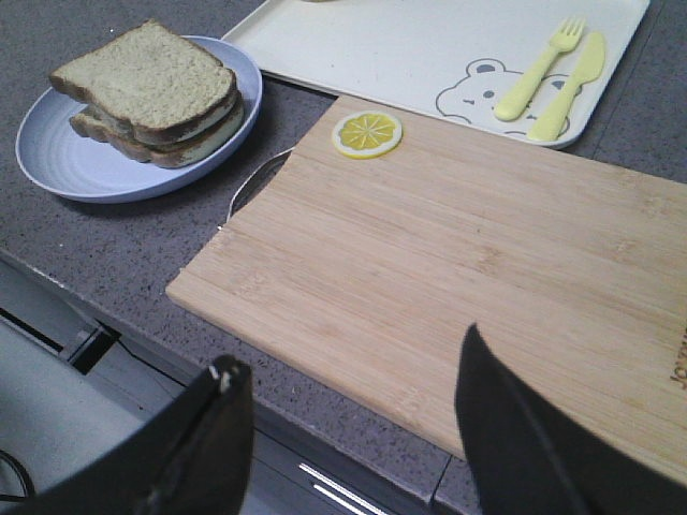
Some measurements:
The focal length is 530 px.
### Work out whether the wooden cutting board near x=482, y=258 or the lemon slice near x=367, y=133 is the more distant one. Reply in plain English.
the lemon slice

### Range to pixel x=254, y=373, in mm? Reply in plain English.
Its depth is about 339 mm.

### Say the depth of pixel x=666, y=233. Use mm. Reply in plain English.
342 mm.

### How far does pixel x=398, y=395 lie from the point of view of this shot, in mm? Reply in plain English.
It's about 299 mm away.

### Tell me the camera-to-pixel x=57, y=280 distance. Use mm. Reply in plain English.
The depth is 409 mm.

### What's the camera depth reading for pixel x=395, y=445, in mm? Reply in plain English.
298 mm from the camera.

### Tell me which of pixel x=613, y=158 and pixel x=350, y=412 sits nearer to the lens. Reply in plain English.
Pixel x=350, y=412 is closer.

